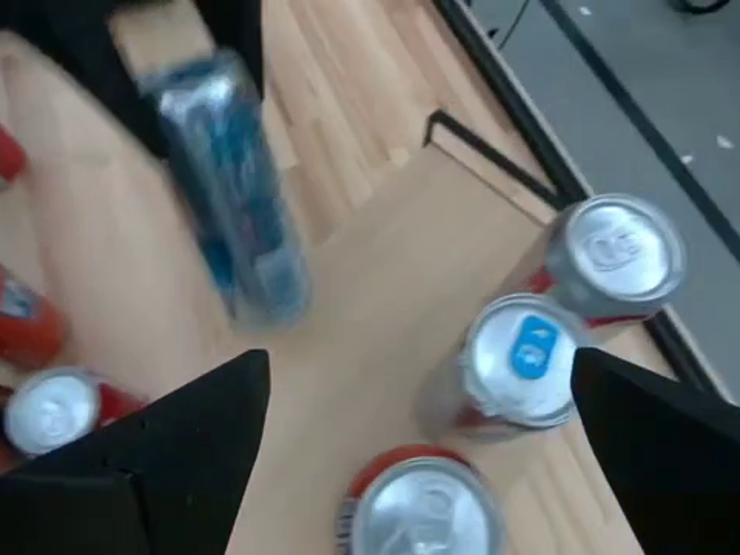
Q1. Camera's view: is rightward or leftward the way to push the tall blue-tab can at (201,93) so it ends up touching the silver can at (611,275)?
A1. rightward

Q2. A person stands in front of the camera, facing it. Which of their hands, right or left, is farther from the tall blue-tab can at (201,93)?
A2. left

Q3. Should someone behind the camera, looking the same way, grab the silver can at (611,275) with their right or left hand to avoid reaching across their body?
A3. right

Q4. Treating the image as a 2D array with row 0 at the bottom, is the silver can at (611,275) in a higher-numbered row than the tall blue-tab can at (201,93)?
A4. no

